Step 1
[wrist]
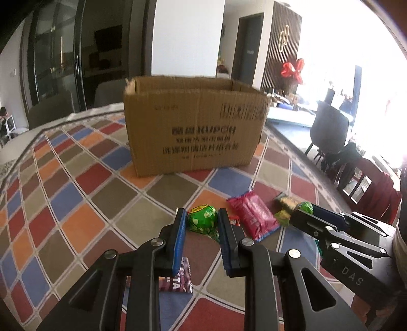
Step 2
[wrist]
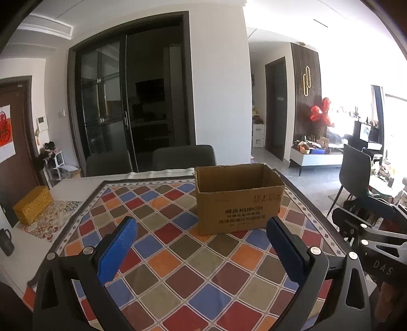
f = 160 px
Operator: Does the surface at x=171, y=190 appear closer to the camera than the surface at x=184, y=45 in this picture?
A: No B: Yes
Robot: B
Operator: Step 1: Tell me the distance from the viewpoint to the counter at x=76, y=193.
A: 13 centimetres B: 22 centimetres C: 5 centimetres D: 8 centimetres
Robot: B
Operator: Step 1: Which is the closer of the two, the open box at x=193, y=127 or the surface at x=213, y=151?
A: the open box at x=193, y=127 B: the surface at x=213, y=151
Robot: A
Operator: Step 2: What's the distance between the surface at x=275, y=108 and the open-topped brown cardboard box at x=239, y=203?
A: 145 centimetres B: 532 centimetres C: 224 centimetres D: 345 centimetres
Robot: D
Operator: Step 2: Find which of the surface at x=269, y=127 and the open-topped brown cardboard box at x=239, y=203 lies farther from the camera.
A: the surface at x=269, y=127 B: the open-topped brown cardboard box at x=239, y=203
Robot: A
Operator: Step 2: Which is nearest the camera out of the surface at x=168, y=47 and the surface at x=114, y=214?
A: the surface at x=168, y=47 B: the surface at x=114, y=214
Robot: B
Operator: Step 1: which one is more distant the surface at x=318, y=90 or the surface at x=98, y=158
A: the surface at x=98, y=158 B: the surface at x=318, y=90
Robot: B
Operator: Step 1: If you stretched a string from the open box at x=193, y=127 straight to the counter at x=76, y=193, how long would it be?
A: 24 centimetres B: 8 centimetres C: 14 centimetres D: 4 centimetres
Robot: A
